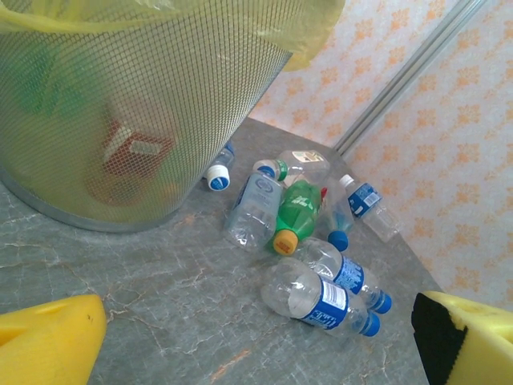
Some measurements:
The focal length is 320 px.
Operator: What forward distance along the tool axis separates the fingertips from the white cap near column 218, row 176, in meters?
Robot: 0.323 m
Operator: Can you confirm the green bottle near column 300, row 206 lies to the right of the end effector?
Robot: yes
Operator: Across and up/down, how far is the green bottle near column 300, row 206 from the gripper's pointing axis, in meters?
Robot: 0.061 m right and 0.141 m down
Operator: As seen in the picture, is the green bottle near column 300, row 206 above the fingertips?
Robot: yes
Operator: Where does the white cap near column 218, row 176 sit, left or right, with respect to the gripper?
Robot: left
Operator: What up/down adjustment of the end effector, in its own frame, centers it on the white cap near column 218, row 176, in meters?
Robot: 0.092 m down
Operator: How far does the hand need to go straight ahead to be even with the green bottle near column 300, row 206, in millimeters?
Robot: 328 mm
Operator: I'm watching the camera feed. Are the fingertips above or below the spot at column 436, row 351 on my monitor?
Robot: above
